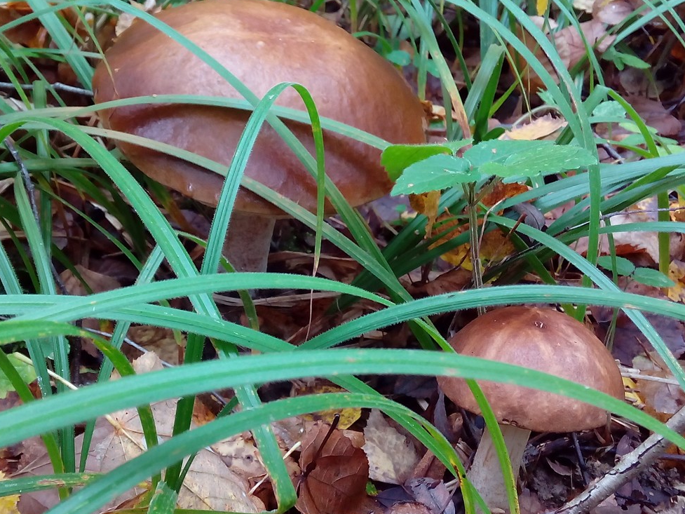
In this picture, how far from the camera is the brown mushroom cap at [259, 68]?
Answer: approximately 26.5 centimeters
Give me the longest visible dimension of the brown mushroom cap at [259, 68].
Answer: approximately 12.1 centimeters
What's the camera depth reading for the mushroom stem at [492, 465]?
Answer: approximately 26.6 centimeters
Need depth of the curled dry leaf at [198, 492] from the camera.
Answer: approximately 24.3 centimeters
